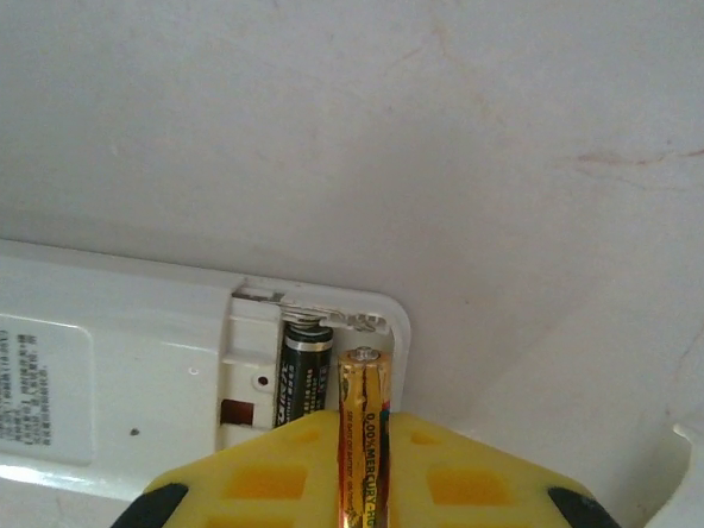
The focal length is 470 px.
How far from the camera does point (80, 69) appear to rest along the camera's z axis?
0.100 metres

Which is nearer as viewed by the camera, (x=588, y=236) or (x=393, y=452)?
(x=393, y=452)

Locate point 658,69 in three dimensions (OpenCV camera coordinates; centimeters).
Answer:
(5.9, -3.7, 8.8)

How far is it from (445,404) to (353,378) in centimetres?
2.8

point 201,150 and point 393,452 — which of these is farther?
point 201,150

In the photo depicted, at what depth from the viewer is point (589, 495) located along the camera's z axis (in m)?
0.062

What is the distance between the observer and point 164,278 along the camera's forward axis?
0.096 metres

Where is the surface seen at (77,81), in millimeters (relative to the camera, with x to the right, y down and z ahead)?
(-59, -39, 100)

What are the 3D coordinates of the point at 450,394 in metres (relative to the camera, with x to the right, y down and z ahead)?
(0.022, 0.030, 0.105)

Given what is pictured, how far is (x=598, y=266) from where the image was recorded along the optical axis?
9.6 centimetres

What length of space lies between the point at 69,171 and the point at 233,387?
61 millimetres

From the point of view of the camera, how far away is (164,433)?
0.311 feet

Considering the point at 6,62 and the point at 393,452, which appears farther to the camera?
the point at 6,62

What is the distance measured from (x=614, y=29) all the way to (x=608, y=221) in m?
0.037

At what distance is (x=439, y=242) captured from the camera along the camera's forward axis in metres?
0.099

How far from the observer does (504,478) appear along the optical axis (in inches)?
2.61

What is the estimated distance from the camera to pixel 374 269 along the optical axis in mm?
101

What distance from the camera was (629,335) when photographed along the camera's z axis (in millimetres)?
98

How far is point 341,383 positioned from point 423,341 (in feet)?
0.074

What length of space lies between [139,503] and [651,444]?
104mm

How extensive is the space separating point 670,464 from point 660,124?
0.075 m
